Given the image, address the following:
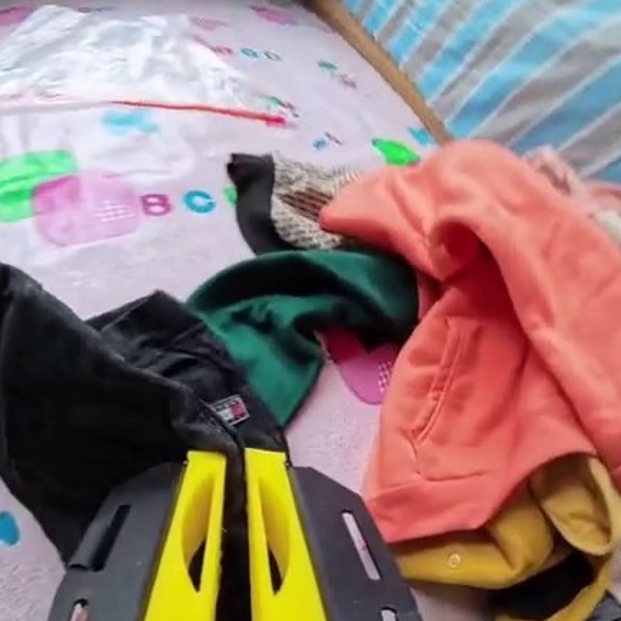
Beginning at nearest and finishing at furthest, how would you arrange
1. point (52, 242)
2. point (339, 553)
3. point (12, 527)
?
point (339, 553)
point (12, 527)
point (52, 242)

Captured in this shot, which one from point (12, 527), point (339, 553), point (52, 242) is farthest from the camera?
point (52, 242)

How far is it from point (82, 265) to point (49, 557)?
0.27m

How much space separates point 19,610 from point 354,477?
0.32 m

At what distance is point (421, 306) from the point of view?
1.442ft

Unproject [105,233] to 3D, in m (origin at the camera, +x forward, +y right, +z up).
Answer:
(0.381, -0.198, 0.089)

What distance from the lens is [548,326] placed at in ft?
1.01

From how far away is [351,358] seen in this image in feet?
1.44

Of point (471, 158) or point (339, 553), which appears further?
point (471, 158)

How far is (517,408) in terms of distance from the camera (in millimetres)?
322

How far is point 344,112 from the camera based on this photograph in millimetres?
778

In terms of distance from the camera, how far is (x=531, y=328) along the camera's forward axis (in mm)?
311

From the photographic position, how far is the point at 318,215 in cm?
46.6

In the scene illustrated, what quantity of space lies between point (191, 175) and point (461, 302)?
1.090 feet

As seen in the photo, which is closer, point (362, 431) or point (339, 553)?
point (339, 553)

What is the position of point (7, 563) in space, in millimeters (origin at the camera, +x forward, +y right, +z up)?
(192, -218, -167)

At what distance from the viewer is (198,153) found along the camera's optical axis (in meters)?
0.51

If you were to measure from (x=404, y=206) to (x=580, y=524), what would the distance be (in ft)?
1.13

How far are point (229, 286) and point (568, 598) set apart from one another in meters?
0.43

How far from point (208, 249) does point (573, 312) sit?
13.54 inches

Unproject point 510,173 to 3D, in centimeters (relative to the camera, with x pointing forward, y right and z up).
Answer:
(39.2, 19.9, 14.8)

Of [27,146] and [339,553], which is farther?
[27,146]

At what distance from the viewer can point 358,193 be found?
0.47 metres
